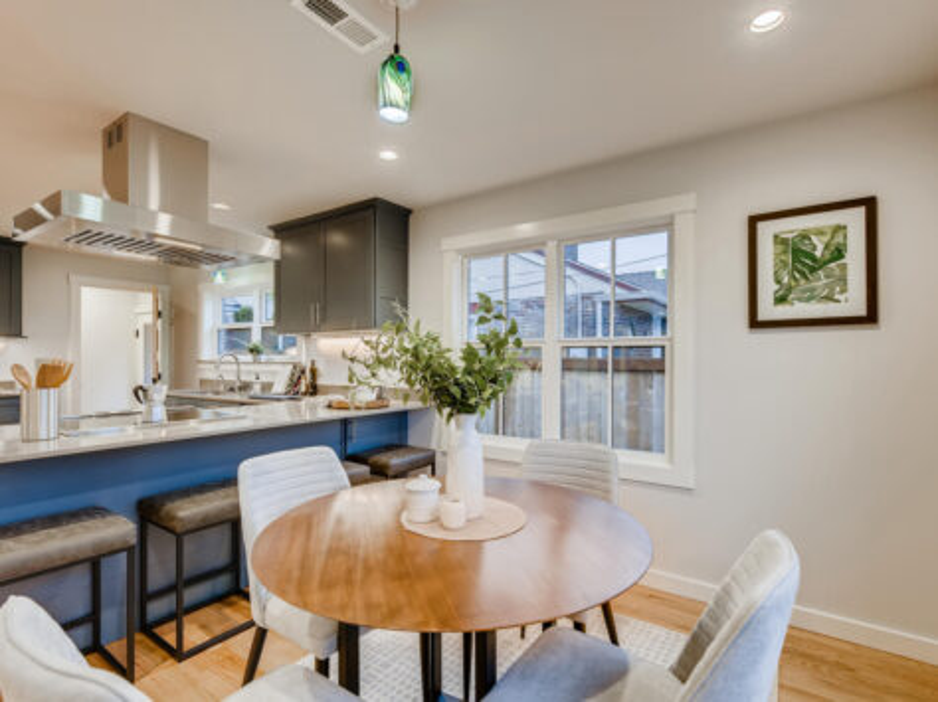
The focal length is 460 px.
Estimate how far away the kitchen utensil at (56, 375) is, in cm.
190.0
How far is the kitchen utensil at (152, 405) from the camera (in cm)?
274.5
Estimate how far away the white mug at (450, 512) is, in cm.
137.7
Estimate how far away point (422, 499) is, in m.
1.43
